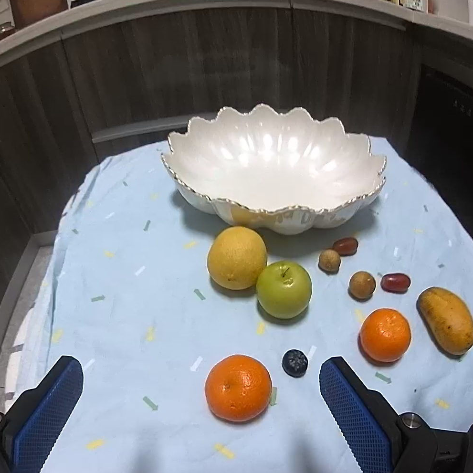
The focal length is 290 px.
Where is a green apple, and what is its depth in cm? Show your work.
Position in the image: (284, 286)
Edge pixels: (283, 260), (283, 319)
Apparent size = 319 − 260 = 59 px
Physical size ≈ 4.8 cm
Distance from the camera = focal length × physical size / apparent size = 290 × 4.8 / 59 = 23.6 cm
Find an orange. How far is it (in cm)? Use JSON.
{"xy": [239, 385], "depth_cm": 18.0}
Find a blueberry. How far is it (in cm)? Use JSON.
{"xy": [295, 361], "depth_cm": 21.1}
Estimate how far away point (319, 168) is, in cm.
38.8
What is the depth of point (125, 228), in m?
0.347
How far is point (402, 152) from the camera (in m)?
0.732
